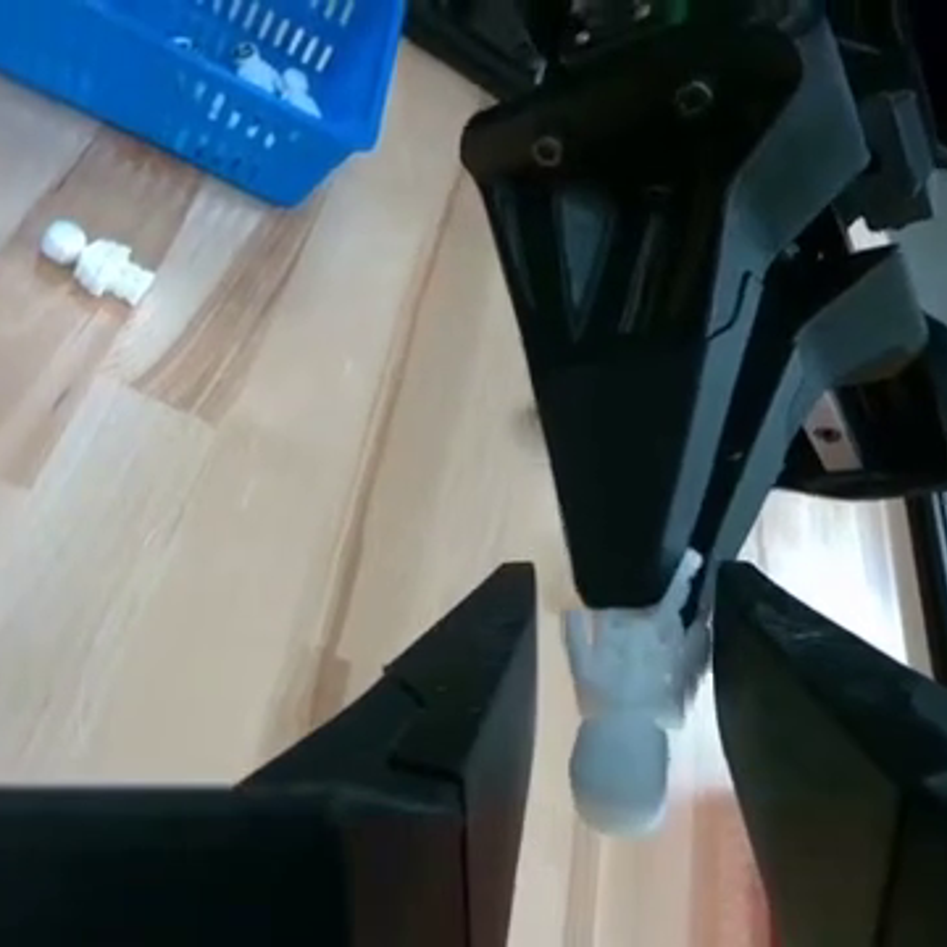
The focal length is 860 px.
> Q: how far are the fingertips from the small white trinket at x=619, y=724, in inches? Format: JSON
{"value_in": 0.6}
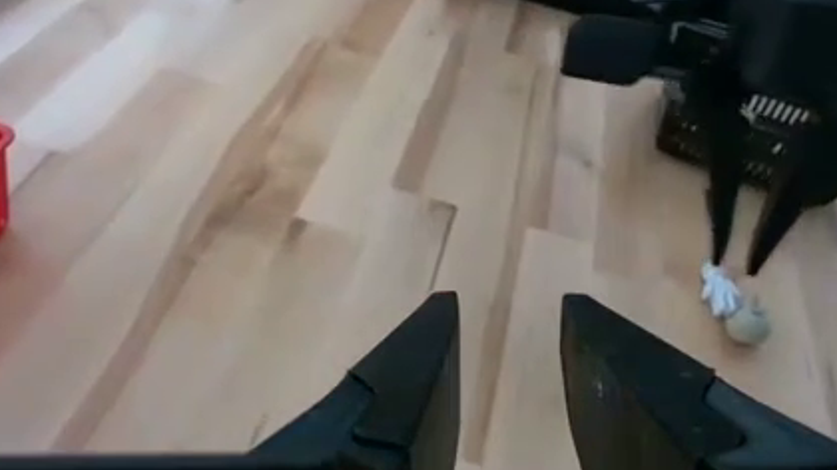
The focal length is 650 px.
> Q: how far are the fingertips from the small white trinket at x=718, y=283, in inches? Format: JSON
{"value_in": 12.0}
